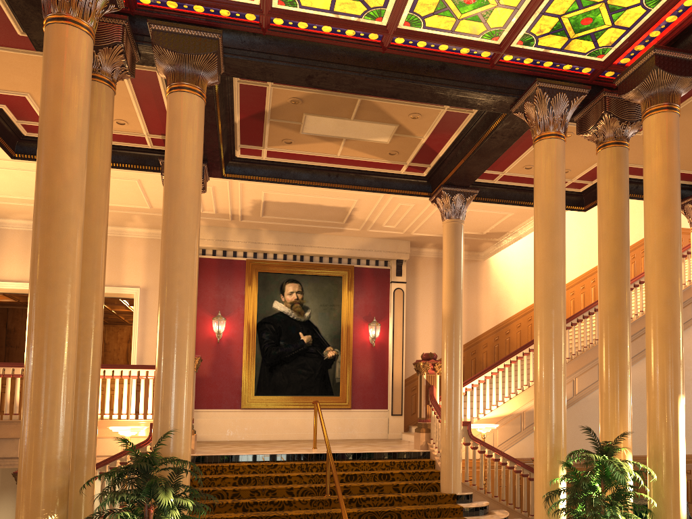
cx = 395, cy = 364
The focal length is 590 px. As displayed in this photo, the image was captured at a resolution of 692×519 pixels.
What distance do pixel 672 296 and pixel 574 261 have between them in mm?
10617

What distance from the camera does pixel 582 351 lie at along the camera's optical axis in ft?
40.0

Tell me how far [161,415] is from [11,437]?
526 centimetres

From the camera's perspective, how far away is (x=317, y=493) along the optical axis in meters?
9.07

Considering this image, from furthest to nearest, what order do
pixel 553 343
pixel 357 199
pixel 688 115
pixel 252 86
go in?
pixel 357 199
pixel 688 115
pixel 252 86
pixel 553 343

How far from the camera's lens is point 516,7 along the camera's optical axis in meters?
5.69

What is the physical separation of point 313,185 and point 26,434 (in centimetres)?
638

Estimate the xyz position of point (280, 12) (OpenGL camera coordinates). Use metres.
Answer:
(-1.14, 3.43, -5.73)

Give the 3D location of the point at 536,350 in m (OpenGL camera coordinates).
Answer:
(1.60, 0.15, -6.52)

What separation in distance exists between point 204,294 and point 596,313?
28.0 feet

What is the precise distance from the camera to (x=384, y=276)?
47.3 ft

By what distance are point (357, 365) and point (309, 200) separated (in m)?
4.28

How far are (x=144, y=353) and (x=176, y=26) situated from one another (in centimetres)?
896

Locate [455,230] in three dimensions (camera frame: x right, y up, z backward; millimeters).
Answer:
(1013, 2203, -9653)

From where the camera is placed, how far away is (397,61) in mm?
6409

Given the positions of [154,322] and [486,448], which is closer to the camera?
[486,448]

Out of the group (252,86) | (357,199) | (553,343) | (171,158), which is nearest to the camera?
(171,158)

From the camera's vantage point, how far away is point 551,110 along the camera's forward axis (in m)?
6.55

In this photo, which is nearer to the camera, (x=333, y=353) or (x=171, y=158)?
(x=171, y=158)

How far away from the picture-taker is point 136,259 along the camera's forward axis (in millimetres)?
13283

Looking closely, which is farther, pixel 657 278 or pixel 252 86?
pixel 252 86

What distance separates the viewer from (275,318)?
13.7 metres

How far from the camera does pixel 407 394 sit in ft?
48.0
